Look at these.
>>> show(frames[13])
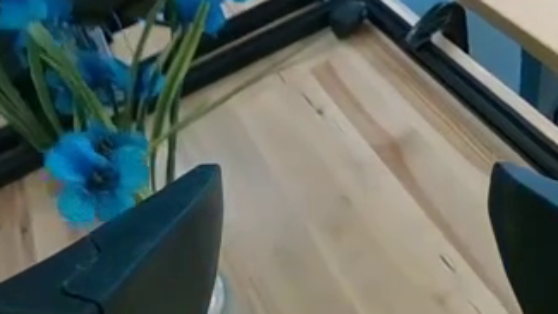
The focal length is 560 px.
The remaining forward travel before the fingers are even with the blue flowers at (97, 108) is 12.8 cm.
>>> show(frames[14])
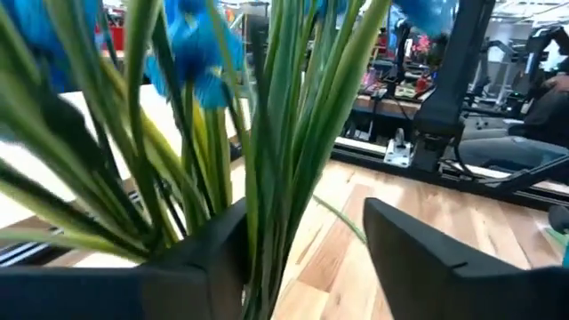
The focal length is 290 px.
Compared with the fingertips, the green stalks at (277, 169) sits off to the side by 1.3 cm to the left.
